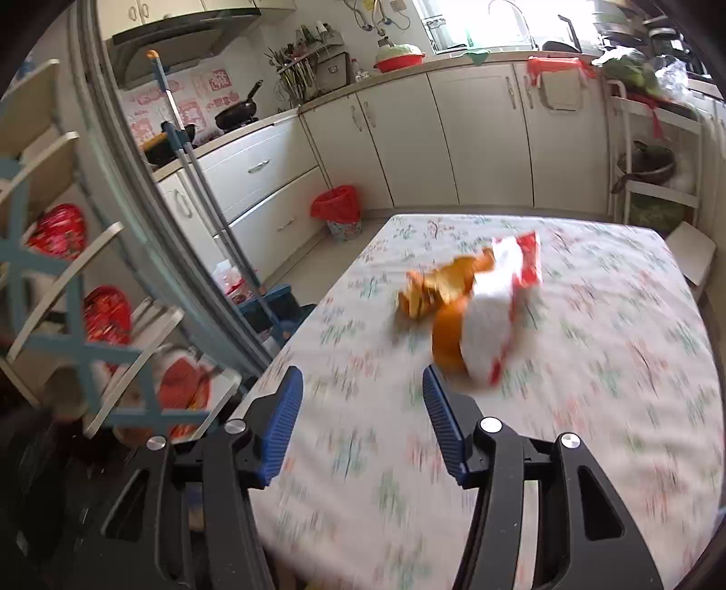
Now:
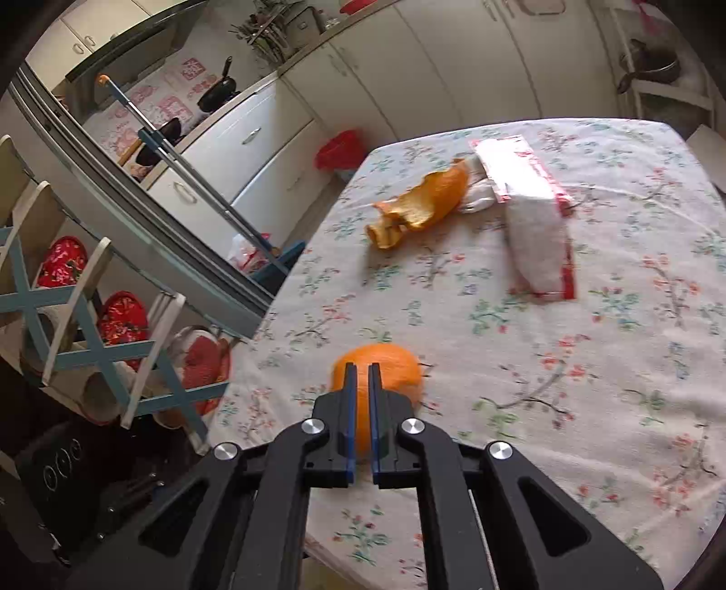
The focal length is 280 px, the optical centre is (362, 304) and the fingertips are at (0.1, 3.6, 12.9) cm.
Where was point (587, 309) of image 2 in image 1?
[587, 380]
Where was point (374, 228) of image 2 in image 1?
[406, 294]
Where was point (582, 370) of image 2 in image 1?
[583, 422]
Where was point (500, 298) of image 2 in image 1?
[520, 370]
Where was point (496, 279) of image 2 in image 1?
[516, 355]
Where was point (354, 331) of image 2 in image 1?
[384, 386]
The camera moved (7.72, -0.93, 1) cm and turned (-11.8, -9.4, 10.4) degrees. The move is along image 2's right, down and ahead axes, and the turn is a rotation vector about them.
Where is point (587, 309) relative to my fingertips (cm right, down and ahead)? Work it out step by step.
Same point in image 1: (587, 380)
Lens distortion: too large to triangulate
Depth ≈ 13.4 cm
Right of the camera ≈ 14.2 cm
Down from the camera ≈ 0.3 cm
From the fingertips = (right, down, depth) - fingertips = (14.2, 0.3, 13.4) - (0.1, 3.6, 12.9) = (14.1, -3.3, 0.5) cm
Between the fingers? no
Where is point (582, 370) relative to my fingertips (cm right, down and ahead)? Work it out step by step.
Same point in image 1: (583, 422)
Lens distortion: too large to triangulate
Depth ≈ 12.0 cm
Right of the camera ≈ 12.5 cm
Down from the camera ≈ 3.7 cm
From the fingertips = (right, down, depth) - fingertips = (12.5, 3.7, 12.0) - (0.1, 3.6, 12.9) = (12.4, 0.1, -0.9) cm
Between the fingers? no
